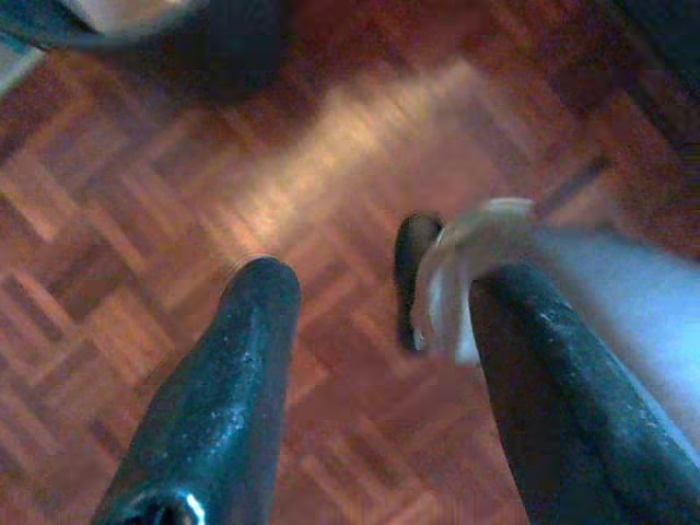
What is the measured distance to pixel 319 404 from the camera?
2.122ft

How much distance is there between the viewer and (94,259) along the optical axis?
0.642 meters

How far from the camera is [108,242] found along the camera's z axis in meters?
0.639

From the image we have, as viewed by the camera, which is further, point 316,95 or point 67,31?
point 316,95

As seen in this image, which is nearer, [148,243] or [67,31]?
[67,31]

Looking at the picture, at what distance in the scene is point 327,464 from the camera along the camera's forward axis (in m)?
0.654

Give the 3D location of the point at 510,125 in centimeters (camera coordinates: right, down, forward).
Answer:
(21.9, -19.1, 60.6)

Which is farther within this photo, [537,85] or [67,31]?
[537,85]

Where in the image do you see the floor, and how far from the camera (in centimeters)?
[165, 164], 62.6 centimeters

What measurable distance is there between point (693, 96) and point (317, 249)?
54.7cm

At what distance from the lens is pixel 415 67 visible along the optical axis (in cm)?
60.4

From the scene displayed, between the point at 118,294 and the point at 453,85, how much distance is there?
56.4cm

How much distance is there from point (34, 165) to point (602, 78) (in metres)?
0.808

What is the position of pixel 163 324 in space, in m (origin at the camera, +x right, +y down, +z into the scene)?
(-0.276, 0.090, 0.647)

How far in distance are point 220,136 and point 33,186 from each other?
11.16 inches

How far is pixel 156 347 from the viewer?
65.1 cm

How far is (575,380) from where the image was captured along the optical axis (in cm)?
6.3

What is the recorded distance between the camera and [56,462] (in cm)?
67.3
